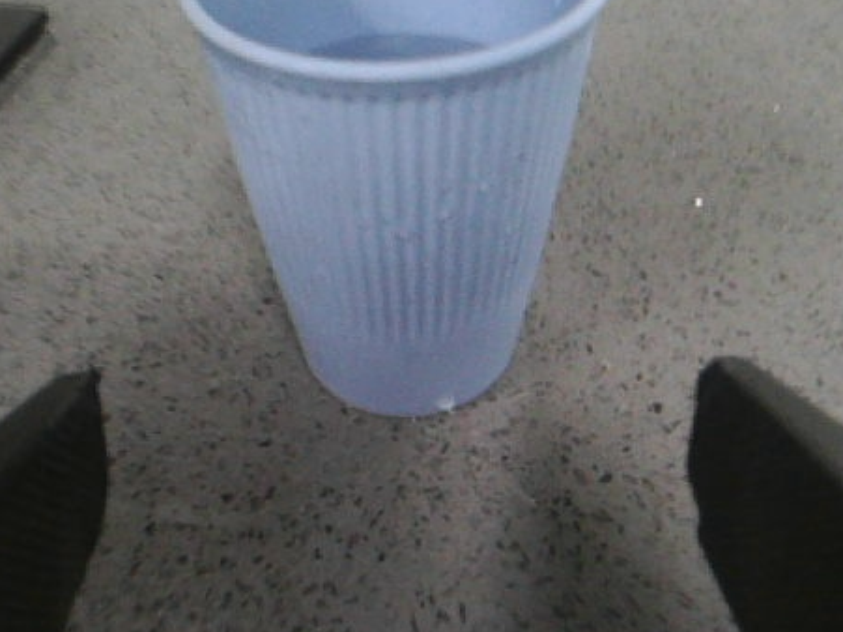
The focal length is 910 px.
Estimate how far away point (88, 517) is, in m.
0.108
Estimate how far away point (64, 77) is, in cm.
35.3
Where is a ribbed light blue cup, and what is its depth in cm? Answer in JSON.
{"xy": [397, 28], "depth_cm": 21.1}
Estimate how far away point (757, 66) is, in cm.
34.3
